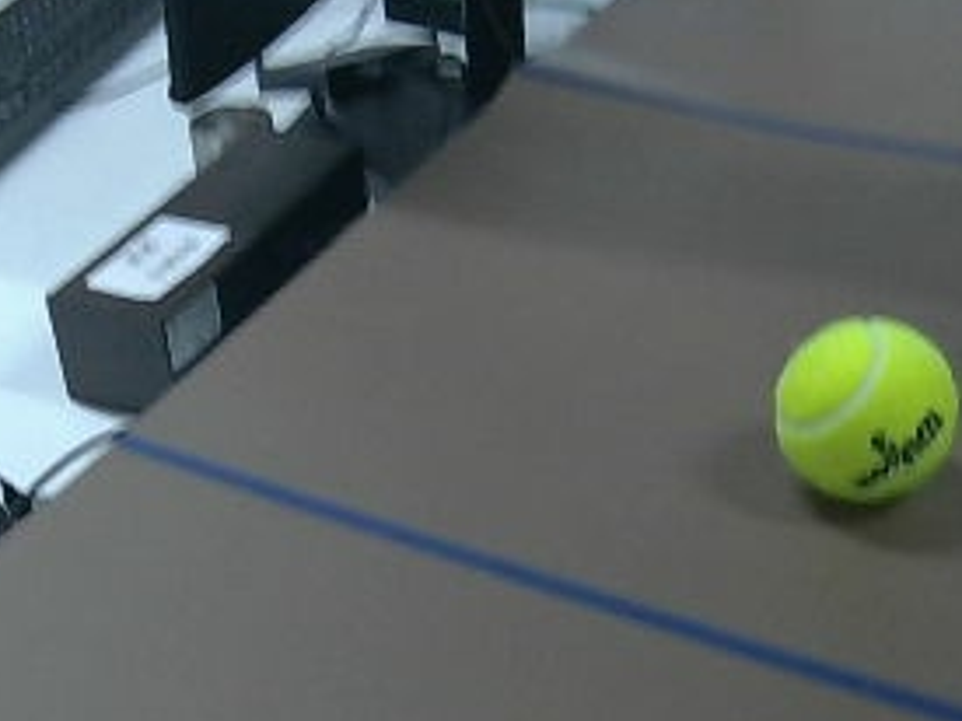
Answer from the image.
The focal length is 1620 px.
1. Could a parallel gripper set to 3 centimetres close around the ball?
no
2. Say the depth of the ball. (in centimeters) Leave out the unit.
61.0
